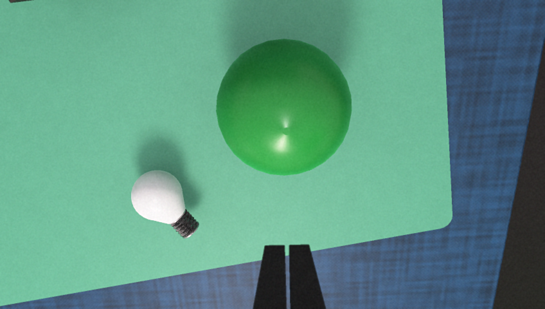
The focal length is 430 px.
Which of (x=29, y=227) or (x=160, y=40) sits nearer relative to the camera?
(x=160, y=40)

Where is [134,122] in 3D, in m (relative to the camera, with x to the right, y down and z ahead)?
(-0.083, -0.019, 0.260)

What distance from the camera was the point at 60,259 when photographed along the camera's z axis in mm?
298

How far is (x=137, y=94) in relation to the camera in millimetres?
254

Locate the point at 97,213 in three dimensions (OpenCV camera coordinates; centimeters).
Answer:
(-11.5, 3.9, 28.5)

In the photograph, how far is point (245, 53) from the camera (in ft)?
0.679

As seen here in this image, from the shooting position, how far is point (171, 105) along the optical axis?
0.842 feet

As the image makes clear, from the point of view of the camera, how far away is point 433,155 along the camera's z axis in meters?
0.271

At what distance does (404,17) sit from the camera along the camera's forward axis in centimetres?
23.8

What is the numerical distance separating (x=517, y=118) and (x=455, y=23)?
7.3 centimetres

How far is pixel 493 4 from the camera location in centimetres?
23.9

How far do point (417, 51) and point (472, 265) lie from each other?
0.162 metres

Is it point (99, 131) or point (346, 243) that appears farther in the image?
point (346, 243)

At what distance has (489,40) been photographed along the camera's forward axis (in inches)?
9.71

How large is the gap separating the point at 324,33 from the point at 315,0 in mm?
18

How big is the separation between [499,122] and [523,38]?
5.1cm

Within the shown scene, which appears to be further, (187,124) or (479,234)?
(479,234)
